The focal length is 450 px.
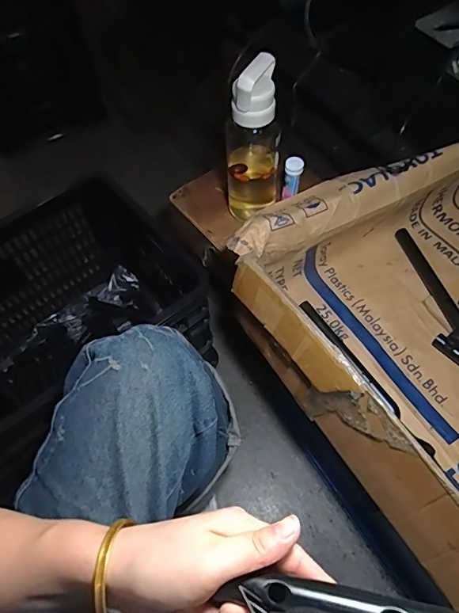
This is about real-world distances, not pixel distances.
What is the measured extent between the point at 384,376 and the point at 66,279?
0.69 metres

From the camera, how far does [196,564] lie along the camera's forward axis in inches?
9.91

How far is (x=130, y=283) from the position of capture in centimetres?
102.5

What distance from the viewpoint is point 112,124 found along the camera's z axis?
1.46m

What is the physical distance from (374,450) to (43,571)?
0.42 meters

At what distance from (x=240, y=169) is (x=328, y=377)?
1.278 ft

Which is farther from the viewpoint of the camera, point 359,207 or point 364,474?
point 359,207

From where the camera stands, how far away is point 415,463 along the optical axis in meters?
0.52

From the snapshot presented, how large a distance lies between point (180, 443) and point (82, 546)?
0.730 feet

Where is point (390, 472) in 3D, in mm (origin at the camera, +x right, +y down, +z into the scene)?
(201, 207, 558)

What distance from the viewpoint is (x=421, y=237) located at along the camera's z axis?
31.96 inches

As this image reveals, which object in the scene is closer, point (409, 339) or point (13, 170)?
point (409, 339)

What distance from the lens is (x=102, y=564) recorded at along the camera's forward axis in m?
0.27

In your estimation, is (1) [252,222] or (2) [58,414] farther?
(1) [252,222]

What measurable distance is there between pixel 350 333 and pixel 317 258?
0.453 ft

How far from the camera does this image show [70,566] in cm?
27.4

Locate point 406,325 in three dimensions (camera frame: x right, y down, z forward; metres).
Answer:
(0.290, 0.032, 0.734)

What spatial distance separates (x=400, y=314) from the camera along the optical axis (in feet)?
2.44

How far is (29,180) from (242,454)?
3.525 ft

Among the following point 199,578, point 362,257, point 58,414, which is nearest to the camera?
point 199,578

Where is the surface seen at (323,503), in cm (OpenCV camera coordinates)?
(17.0, 35.7, 81.3)

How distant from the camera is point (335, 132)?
120.6 cm

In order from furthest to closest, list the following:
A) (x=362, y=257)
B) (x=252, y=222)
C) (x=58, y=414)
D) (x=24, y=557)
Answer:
(x=362, y=257) → (x=252, y=222) → (x=58, y=414) → (x=24, y=557)
